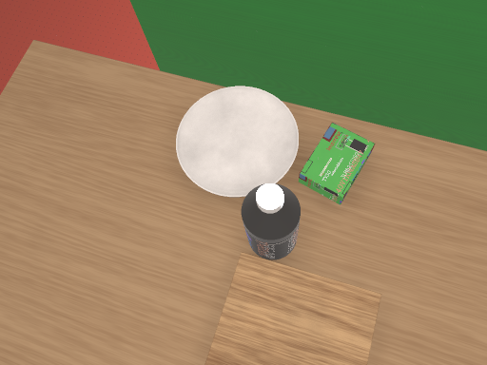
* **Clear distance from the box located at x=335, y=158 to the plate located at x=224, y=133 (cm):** 1.8
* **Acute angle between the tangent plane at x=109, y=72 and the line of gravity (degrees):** 90
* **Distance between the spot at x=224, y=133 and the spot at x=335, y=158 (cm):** 17.6
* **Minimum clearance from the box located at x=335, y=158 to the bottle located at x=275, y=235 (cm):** 5.5
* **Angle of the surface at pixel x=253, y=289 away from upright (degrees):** 90
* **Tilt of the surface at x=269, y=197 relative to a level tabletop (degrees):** 0
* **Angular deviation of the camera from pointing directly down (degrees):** 22
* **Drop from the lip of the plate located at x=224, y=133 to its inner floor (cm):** 1.5
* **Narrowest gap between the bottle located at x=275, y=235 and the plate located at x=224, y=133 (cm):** 2.7
